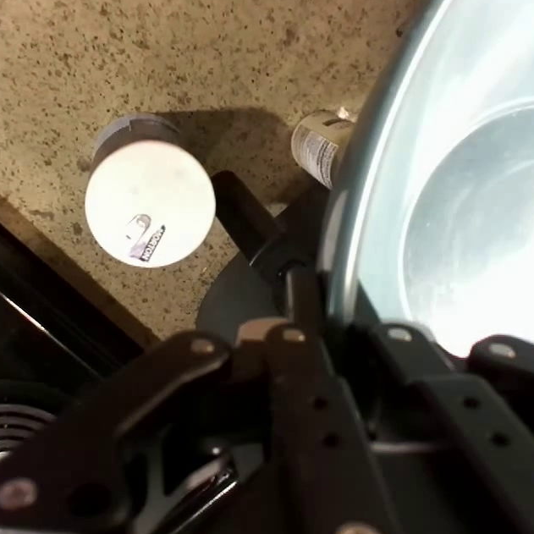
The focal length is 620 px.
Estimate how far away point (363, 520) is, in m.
0.074
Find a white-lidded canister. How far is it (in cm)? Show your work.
Position in the image: (148, 189)
Endpoints: (90, 230), (194, 158)
Apparent size = √((194 - 90)² + (230 - 158)²) = 126 px
Real size ≈ 8.2 cm
Distance = focal length × real size / apparent size = 620 × 8.2 / 126 = 40.3 cm
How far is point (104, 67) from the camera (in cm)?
50.2
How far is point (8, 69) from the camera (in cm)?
49.3
